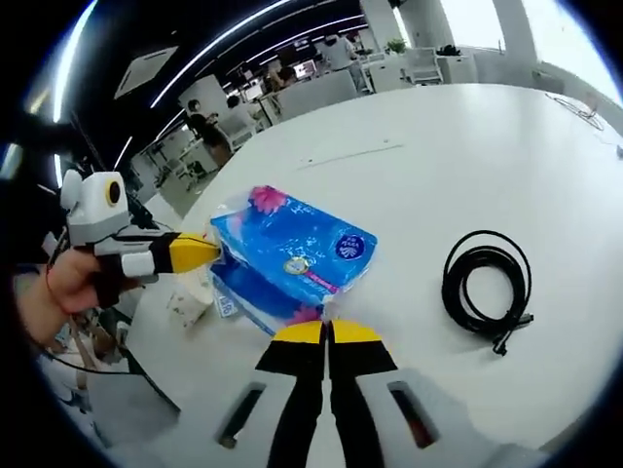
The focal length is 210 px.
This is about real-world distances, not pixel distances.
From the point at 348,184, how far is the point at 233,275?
0.276 m

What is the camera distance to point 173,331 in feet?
0.938

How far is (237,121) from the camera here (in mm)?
2413

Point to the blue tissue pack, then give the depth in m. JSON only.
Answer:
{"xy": [292, 255], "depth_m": 0.139}

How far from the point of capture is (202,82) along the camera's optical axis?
12.842ft

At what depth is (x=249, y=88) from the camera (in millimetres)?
2823

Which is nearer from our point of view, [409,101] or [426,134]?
[426,134]

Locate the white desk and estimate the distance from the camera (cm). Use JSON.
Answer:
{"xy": [467, 145], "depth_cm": 32.5}

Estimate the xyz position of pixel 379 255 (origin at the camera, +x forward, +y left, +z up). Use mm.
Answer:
(251, -72, -35)

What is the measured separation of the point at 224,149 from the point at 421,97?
11.637 feet

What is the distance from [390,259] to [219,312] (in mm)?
266

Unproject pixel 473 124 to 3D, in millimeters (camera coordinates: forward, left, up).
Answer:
(370, -390, 267)

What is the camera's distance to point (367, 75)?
226.8 cm

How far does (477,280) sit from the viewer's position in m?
0.174

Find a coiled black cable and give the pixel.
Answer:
(488, 290)

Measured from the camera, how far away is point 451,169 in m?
0.301

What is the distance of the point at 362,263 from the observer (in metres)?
0.124

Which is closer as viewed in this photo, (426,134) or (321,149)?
(426,134)

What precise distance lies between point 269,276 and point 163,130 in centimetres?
650.9

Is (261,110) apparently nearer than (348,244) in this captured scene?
No
